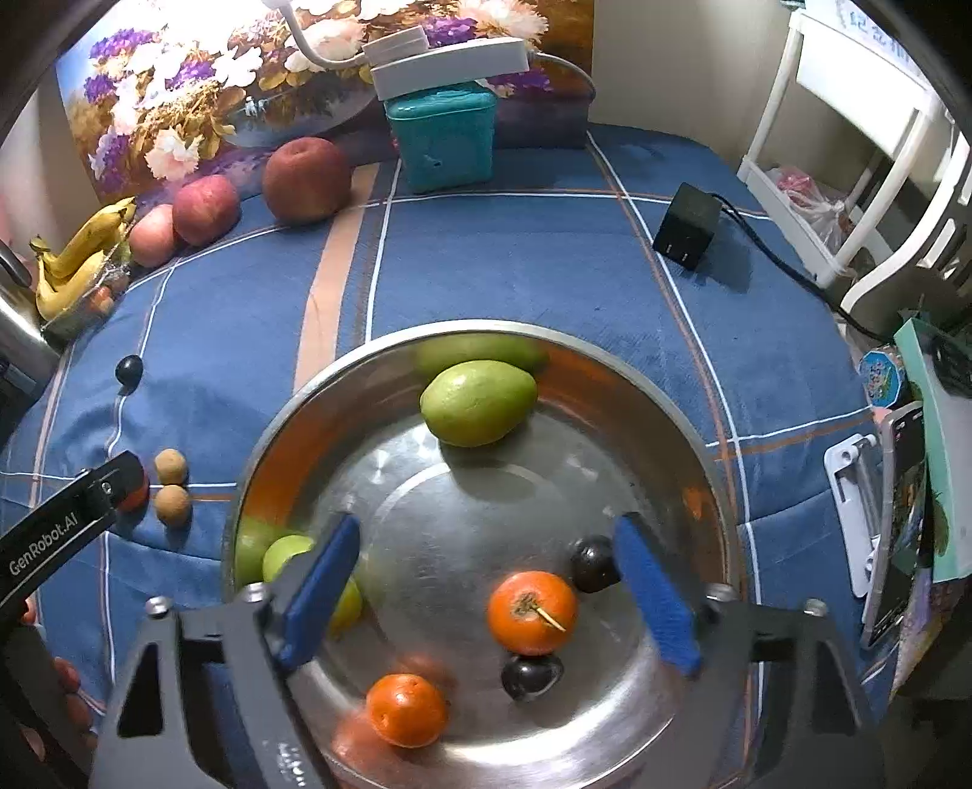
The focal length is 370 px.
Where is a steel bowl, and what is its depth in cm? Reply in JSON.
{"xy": [699, 443], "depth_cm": 15.0}
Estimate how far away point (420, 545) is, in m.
0.17
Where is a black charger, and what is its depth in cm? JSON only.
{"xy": [688, 226], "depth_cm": 20.4}
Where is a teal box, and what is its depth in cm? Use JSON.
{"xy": [442, 135], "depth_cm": 22.0}
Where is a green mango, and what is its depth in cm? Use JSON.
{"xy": [479, 401], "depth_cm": 16.1}
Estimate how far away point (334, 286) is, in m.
0.22
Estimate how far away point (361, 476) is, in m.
0.18
